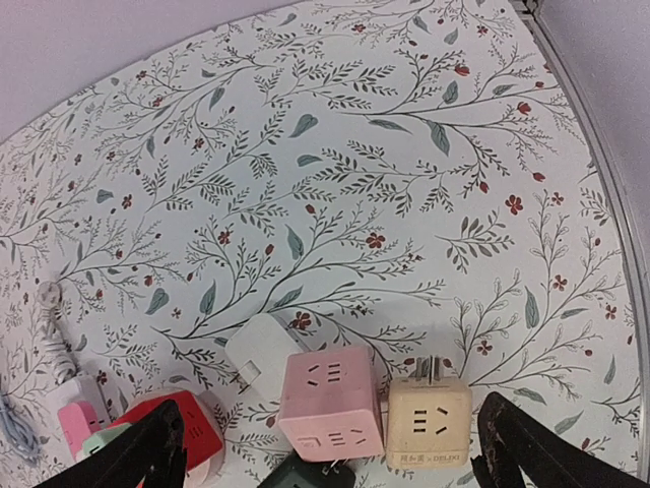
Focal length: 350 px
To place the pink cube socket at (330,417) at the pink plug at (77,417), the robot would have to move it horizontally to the left in the image.
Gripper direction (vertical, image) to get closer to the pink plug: down.
